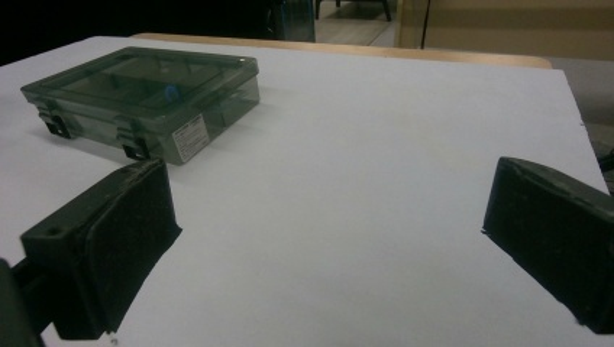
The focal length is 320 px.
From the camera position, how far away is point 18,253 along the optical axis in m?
0.21

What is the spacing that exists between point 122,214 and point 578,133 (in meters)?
0.33

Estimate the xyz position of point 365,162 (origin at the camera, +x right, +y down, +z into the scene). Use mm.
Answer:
(47, -9, 252)

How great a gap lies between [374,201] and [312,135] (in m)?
0.10

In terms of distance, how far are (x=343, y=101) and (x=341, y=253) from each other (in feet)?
0.65

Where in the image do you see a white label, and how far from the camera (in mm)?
(190, 136), 268 mm

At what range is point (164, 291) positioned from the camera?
176 mm

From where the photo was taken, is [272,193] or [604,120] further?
[604,120]

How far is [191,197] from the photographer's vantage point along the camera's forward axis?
0.777 ft

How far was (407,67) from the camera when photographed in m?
0.40

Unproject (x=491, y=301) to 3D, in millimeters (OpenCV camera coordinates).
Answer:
(91, 63, 154)

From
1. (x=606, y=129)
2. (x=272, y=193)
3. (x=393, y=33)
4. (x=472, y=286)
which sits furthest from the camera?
(x=393, y=33)

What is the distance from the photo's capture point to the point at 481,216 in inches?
7.76

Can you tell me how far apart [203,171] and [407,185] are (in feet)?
0.53

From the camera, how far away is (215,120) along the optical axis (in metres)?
0.29

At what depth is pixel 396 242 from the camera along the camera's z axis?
0.19 m

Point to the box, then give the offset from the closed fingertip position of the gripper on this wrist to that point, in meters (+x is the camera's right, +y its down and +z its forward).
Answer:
(144, 93), offset (-0.164, -0.083, 0.187)

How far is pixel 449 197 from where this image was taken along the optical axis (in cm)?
21.3

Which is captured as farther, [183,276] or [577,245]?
[183,276]
